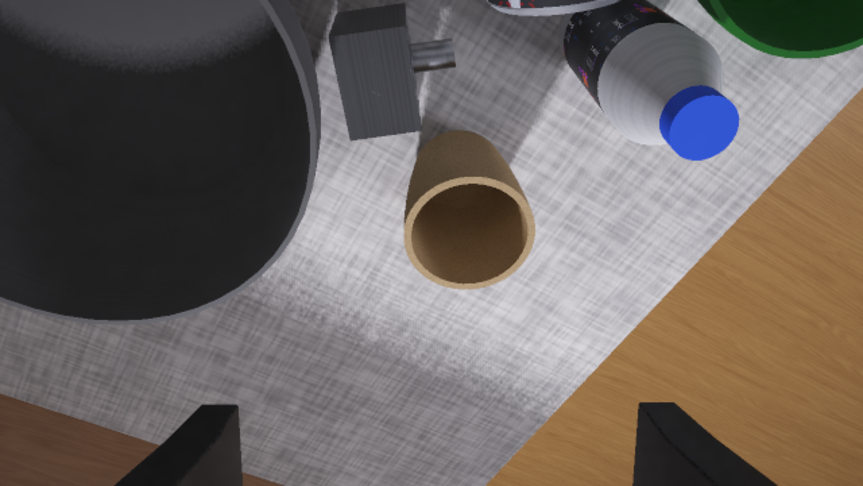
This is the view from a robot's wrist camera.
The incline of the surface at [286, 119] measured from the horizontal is 55°.
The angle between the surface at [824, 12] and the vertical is 10°.
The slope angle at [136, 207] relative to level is 56°.
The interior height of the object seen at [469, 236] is 84 mm.
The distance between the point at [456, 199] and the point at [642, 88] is 192 mm.
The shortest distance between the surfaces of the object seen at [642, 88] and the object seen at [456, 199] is 64 mm.
